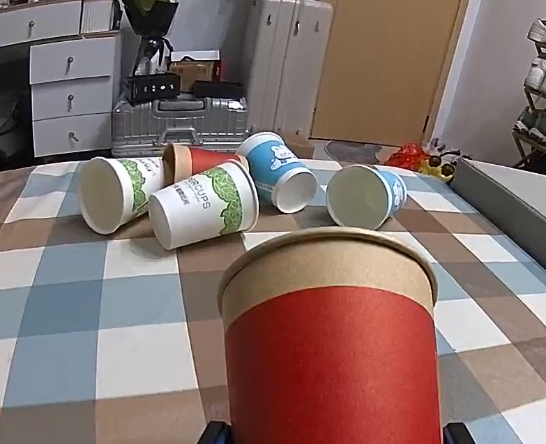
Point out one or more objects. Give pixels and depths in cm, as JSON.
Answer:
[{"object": "checked cloth", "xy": [58, 379], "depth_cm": 22.9}]

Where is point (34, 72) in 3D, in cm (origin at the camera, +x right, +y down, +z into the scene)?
(-90.5, -61.4, 138.7)

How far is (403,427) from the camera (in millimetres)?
84

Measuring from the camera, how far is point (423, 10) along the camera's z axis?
2.080 meters

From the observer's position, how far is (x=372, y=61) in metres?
2.171

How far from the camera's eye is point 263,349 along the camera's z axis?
0.331ft

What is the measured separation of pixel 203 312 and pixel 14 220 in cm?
26.3

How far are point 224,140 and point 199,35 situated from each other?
0.802 m

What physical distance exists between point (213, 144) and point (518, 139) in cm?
122.7

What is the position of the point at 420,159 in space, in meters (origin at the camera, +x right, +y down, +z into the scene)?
(0.701, -0.325, 2.001)

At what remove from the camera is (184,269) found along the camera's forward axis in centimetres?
34.8

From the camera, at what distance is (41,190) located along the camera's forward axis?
472 millimetres

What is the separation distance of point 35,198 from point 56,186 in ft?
0.117

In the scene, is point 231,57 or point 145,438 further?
point 231,57

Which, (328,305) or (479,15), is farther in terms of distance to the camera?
(479,15)

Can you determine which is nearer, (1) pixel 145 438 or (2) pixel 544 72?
(1) pixel 145 438

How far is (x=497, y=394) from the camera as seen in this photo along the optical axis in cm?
25.1

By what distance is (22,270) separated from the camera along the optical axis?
0.326m
